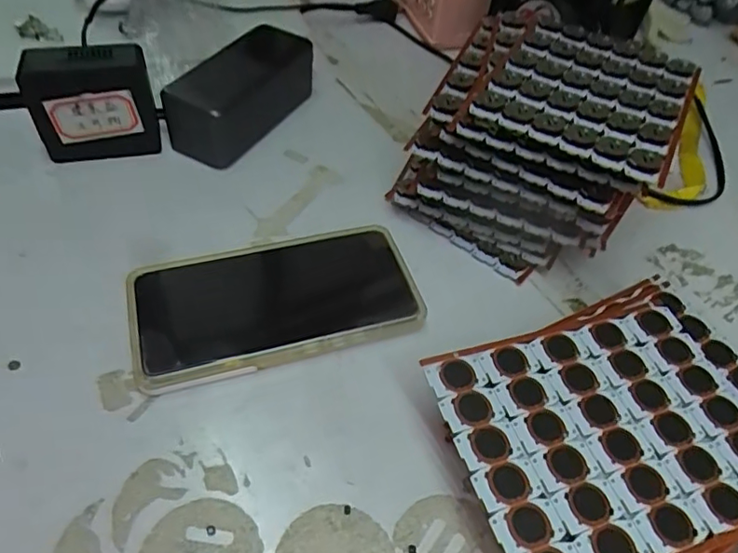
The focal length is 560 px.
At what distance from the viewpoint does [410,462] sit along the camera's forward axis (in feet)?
0.942

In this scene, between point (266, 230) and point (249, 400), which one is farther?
point (266, 230)

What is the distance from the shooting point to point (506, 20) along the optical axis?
411 millimetres

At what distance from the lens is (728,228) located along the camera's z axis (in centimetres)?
43.0

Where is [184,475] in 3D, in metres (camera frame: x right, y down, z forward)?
(-0.090, 0.097, 0.273)

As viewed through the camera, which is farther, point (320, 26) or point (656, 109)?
point (320, 26)

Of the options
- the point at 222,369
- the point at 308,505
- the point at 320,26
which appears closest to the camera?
the point at 308,505

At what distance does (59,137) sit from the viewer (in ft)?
1.266

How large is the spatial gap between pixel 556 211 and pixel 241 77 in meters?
0.245

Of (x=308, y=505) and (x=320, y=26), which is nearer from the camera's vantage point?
(x=308, y=505)

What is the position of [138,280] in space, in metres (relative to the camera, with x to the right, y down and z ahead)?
(-0.138, 0.002, 0.331)

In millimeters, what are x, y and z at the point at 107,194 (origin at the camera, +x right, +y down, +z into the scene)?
(-202, -64, 427)

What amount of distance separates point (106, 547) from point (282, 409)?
99mm

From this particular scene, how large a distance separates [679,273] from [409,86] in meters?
0.326

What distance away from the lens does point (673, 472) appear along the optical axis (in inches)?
10.17

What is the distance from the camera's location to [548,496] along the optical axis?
0.804ft

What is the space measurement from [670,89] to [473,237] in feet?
0.512

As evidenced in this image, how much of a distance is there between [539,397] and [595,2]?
0.317 metres

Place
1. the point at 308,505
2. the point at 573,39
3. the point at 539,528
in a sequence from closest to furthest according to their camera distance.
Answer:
the point at 539,528, the point at 308,505, the point at 573,39

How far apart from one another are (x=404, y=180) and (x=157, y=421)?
0.229 meters

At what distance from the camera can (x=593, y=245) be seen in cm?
36.4

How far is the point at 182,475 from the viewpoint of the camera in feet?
0.895

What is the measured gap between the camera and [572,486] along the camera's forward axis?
249mm
